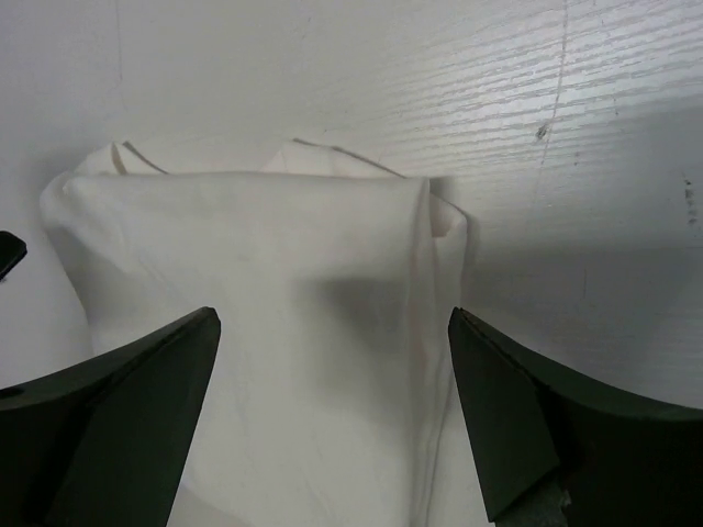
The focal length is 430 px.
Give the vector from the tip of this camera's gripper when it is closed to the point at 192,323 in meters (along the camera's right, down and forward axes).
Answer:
(-0.040, -0.001, -0.024)

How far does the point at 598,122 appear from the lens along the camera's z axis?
143mm

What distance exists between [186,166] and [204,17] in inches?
3.20

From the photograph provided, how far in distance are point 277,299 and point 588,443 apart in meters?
0.189

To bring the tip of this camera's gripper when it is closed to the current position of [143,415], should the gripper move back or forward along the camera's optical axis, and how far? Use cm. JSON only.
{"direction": "back", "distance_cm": 5.4}

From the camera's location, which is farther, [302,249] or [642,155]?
[302,249]

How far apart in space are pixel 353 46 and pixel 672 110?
119mm

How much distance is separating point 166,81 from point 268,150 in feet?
0.274

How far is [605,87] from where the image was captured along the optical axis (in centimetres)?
13.9

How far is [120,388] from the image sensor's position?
85mm

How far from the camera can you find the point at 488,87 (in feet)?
0.516

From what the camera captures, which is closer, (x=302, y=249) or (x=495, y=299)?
(x=495, y=299)

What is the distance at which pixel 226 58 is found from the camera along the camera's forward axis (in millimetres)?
217

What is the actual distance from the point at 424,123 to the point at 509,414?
0.121 m

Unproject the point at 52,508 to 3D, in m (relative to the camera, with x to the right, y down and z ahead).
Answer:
(-0.049, 0.039, 0.070)

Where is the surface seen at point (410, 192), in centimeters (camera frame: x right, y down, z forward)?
(2.4, -3.2, 17.5)

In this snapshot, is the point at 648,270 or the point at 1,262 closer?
the point at 648,270

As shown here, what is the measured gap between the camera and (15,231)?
412 millimetres

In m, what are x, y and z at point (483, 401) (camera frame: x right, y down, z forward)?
(0.034, 0.034, 0.112)

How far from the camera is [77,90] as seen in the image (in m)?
0.293

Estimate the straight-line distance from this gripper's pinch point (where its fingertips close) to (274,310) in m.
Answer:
0.099

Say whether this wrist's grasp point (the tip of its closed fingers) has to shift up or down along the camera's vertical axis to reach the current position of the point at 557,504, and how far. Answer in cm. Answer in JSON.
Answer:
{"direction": "down", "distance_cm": 2.4}

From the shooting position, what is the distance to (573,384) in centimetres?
8.2

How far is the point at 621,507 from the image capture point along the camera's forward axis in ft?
0.198

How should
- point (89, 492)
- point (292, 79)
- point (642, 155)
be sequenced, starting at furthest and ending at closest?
1. point (292, 79)
2. point (642, 155)
3. point (89, 492)

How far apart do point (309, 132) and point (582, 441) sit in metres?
0.175

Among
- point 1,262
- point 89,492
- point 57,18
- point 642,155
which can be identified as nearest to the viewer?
point 89,492
